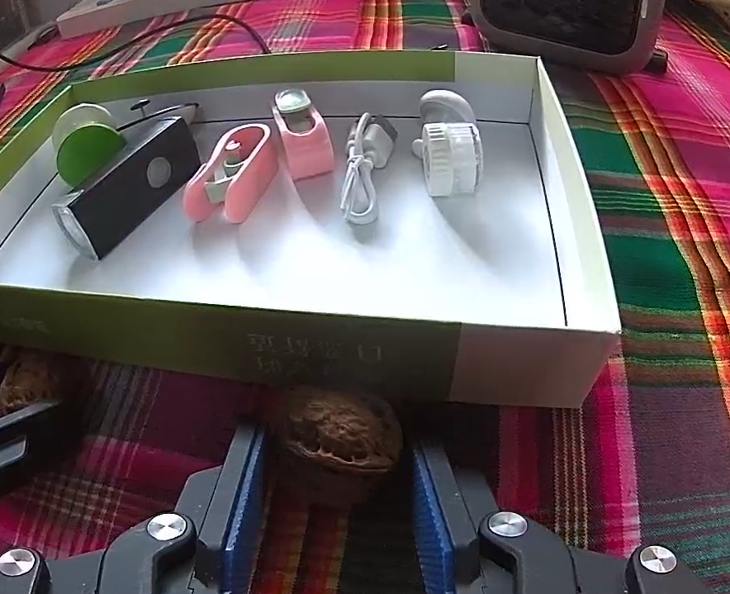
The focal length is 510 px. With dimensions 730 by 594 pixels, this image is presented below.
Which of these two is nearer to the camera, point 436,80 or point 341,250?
point 341,250

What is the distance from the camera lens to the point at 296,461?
0.351ft

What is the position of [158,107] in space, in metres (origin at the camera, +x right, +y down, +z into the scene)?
(-0.104, -0.097, 0.230)

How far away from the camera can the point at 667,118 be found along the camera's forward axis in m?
0.230

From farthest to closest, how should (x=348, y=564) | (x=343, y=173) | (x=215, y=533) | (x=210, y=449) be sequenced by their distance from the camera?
(x=343, y=173) > (x=210, y=449) > (x=348, y=564) > (x=215, y=533)

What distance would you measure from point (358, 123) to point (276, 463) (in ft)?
0.451

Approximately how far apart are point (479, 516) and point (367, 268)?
100 mm

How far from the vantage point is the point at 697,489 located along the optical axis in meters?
0.112

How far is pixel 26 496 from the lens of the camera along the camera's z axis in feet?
0.397

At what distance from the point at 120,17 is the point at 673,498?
55.1 centimetres

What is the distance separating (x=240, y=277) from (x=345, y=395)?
73 mm

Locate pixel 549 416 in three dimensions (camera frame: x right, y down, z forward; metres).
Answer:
(0.051, 0.033, 0.132)

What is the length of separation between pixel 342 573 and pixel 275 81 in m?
0.201

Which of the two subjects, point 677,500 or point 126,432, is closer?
point 677,500

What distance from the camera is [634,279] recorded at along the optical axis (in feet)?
0.525

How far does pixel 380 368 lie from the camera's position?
12.3 cm

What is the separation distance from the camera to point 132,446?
133 millimetres

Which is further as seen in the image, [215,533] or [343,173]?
[343,173]

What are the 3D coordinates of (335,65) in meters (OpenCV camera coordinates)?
(-0.012, -0.103, 0.210)

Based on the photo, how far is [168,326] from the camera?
0.407ft

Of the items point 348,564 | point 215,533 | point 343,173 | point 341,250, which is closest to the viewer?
point 215,533

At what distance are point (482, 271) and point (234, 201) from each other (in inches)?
3.63

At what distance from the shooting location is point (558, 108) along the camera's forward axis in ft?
0.539
